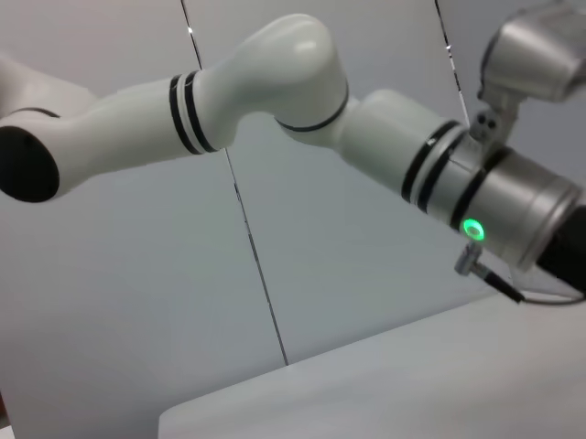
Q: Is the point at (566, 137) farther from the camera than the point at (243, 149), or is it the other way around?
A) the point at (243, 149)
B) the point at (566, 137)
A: A
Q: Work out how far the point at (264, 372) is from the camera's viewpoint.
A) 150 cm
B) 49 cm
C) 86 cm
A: C
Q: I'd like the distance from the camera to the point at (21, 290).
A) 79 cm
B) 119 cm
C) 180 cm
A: A
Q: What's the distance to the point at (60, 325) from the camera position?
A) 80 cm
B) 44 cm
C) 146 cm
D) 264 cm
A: A
